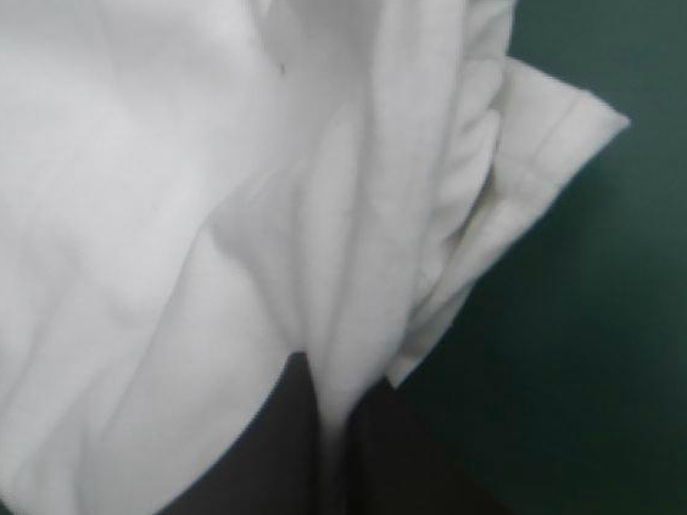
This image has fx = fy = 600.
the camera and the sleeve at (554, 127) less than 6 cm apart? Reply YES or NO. NO.
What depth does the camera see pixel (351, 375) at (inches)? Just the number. 4.2
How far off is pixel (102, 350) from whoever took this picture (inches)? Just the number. 6.9
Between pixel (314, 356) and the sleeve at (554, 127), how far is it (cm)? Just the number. 6.5
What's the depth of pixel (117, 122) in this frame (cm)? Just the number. 18.6
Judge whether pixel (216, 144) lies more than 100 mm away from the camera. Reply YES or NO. YES.
